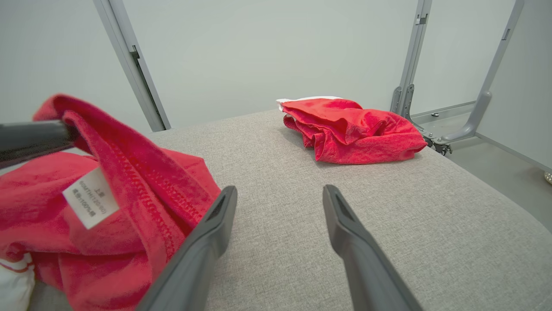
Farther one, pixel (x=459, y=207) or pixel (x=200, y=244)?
pixel (x=459, y=207)

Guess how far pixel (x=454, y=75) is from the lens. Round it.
101 cm

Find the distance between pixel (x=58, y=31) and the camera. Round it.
54 cm

